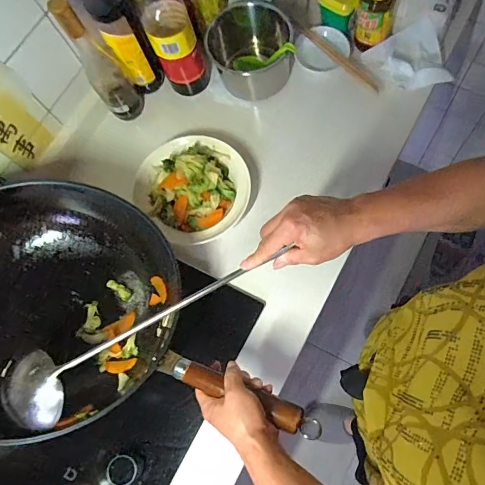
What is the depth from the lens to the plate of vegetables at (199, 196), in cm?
63.9
